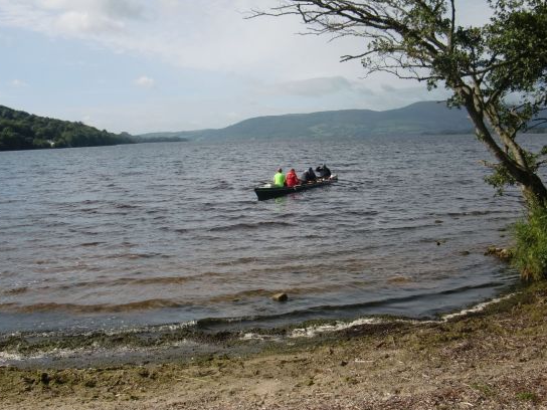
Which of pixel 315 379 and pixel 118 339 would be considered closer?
pixel 315 379

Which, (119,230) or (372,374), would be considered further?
(119,230)

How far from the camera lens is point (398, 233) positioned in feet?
68.0

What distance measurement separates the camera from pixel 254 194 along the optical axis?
36.5 meters

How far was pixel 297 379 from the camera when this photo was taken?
7283 mm

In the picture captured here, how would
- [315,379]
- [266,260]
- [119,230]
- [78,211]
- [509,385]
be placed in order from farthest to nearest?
[78,211], [119,230], [266,260], [315,379], [509,385]

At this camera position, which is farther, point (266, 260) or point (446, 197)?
point (446, 197)

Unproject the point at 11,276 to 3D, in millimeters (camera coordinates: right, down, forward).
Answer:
(-7896, 2169, 15123)

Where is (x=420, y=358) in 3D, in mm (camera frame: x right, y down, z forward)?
(2245, 2338, 7675)

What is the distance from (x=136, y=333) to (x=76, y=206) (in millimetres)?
23038

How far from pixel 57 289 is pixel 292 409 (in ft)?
32.1

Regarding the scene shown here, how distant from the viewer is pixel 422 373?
22.7 ft

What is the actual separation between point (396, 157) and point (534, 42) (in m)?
72.2

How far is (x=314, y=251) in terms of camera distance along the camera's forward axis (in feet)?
58.1

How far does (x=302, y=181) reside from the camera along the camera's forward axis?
36184 mm

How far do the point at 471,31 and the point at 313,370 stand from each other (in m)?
7.55

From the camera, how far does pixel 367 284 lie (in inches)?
533

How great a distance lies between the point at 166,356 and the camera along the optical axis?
9123mm

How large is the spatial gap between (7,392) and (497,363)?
22.8ft

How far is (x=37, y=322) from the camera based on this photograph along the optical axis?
1131 cm

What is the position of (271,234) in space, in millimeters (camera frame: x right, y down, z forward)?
(-65, 1250, 21178)

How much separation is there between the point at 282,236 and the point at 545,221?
1085 centimetres

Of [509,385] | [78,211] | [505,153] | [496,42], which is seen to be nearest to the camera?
[509,385]
